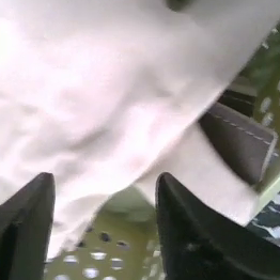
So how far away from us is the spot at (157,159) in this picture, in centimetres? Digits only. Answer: 19.9
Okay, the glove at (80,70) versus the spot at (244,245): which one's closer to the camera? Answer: spot at (244,245)
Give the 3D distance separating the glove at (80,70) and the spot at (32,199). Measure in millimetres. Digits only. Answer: 99
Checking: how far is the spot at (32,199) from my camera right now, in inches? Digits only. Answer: 4.4
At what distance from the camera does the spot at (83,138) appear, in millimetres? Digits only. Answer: 216
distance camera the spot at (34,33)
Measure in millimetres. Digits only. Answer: 201
